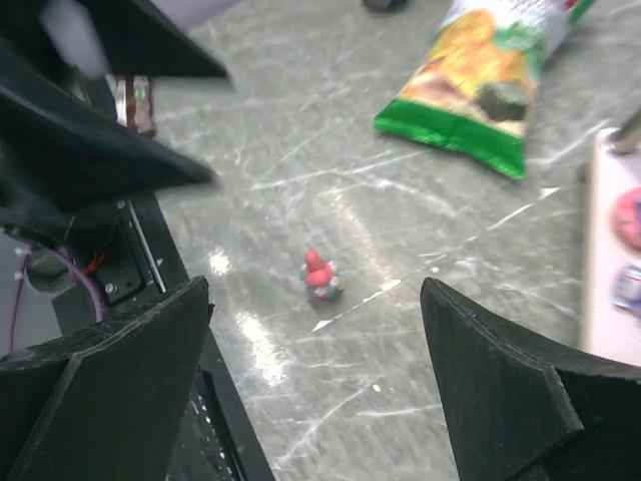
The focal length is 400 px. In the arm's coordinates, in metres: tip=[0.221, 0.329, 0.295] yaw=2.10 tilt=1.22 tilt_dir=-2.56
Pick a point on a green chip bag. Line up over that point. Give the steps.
Green chip bag: pixel (466, 102)
Going straight down, the gripper lands at: (364, 345)
Offset right in the picture ≈ 0.122 m
Offset up in the picture ≈ 0.252 m
Picture right, in the arm's axes = (cos(yaw), sin(yaw)) = (cos(2.10), sin(2.10)) = (-0.505, 0.863)
Picture up, in the arm's axes = (-sin(yaw), cos(yaw)) = (-0.863, -0.505)
Move = offset right * picture right + offset up * picture up = 0.122 * (-0.505, 0.863) + 0.252 * (-0.863, -0.505) = (-0.279, -0.022) m
Goal = tip + move = (0.221, 0.329) + (-0.279, -0.022) = (-0.058, 0.307) m
Distance to move = sqrt((-0.279)^2 + (-0.022)^2) = 0.280 m
Already lined up (within 0.02 m)? 0.280 >= 0.02, so no
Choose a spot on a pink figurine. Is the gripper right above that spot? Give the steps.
Pink figurine: pixel (318, 273)
Going straight down, the gripper lands at: (364, 345)
Offset right in the picture ≈ -0.040 m
Offset up in the picture ≈ 0.065 m
Picture right, in the arm's axes = (cos(yaw), sin(yaw)) = (cos(2.10), sin(2.10)) = (-0.505, 0.863)
Picture up, in the arm's axes = (-sin(yaw), cos(yaw)) = (-0.863, -0.505)
Move = offset right * picture right + offset up * picture up = -0.040 * (-0.505, 0.863) + 0.065 * (-0.863, -0.505) = (-0.036, -0.067) m
Goal = tip + move = (0.221, 0.329) + (-0.036, -0.067) = (0.185, 0.262) m
Distance to move = sqrt((-0.036)^2 + (-0.067)^2) = 0.076 m
Lined up (within 0.02 m)? 0.076 >= 0.02, so no
